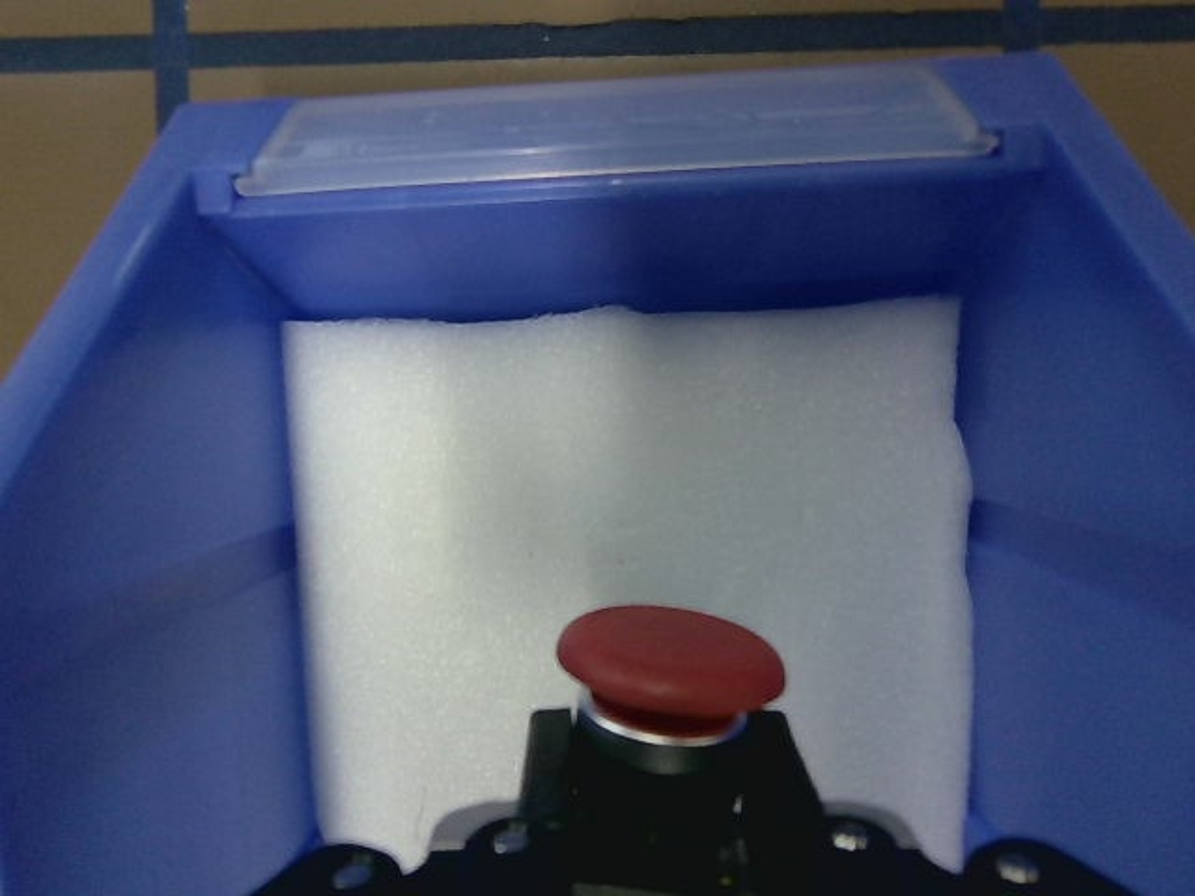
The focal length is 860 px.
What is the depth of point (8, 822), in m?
0.144
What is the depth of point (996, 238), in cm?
19.8
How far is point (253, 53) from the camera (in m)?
0.240
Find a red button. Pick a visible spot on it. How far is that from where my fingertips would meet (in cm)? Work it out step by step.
Where the fingertips would meet: at (669, 760), depth ≈ 16.0 cm
Red button: at (665, 671), depth ≈ 14.0 cm
Forward = object depth - fingertip depth = 14.0 - 16.0 = -2.0 cm
Right of the fingertips ≈ -0.2 cm
Down from the fingertips ≈ -2.2 cm
Distance = sqrt(forward^2 + right^2 + down^2) = sqrt((-2.0)^2 + (-0.2)^2 + (-2.2)^2) = 3.0 cm
